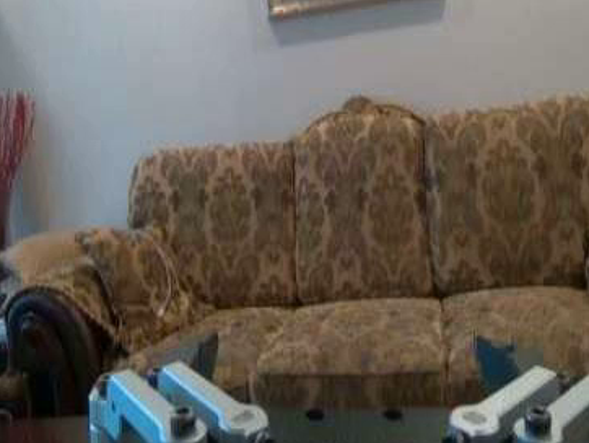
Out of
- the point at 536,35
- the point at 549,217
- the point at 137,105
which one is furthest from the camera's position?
the point at 137,105

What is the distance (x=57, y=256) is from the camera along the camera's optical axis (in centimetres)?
224.3

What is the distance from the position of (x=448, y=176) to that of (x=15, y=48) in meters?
2.22

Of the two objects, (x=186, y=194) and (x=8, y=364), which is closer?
(x=8, y=364)

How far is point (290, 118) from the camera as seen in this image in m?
2.42

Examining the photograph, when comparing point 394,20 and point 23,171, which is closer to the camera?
point 394,20

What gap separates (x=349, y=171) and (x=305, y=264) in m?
0.33

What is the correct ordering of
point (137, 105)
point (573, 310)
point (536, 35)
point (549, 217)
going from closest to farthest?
point (573, 310)
point (549, 217)
point (536, 35)
point (137, 105)

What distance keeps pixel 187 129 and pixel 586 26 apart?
70.41 inches

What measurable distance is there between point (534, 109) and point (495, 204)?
313mm

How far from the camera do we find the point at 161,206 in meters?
2.26

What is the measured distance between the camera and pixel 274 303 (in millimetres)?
2109

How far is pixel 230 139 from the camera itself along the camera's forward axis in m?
2.49

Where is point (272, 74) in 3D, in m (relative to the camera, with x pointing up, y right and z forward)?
(0.511, -0.102, 2.423)

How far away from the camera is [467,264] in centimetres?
192.5

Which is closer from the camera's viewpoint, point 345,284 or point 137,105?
point 345,284

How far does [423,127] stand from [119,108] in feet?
4.87

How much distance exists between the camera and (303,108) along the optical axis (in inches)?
94.57

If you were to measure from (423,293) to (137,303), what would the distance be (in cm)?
103.3

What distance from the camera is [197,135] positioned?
8.263 feet

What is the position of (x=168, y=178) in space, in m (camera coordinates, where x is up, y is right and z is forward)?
(0.141, -0.537, 2.273)

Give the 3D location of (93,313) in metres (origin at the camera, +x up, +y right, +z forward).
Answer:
(-0.224, -0.662, 1.783)

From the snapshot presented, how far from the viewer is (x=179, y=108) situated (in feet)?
8.34
